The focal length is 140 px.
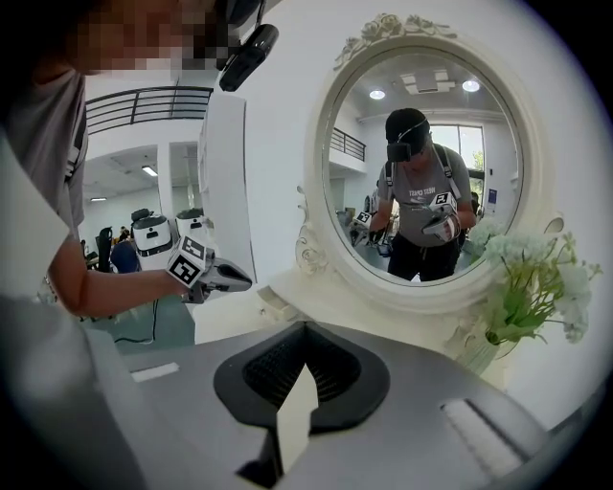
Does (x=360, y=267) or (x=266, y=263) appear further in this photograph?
(x=266, y=263)

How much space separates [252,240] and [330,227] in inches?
33.87

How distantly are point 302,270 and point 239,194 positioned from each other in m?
0.788

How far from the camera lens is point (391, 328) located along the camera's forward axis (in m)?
0.328

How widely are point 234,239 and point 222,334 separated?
78.7cm

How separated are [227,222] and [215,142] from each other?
0.576m

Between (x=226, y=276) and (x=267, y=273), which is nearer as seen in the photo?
(x=226, y=276)

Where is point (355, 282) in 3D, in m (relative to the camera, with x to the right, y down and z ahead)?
(0.138, 0.106, 0.393)

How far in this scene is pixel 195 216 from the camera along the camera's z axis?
1.877 m

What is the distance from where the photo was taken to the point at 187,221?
1807mm

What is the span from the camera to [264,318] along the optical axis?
444 mm

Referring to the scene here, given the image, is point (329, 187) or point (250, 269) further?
point (250, 269)

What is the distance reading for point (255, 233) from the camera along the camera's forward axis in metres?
1.033

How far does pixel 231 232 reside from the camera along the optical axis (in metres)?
1.013

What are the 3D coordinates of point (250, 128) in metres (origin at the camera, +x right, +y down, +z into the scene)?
(-0.370, -0.761, 0.751)

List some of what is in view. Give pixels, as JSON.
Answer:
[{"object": "oval mirror", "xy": [421, 163]}]

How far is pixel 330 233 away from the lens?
0.429 m

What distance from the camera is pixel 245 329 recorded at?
0.408 meters
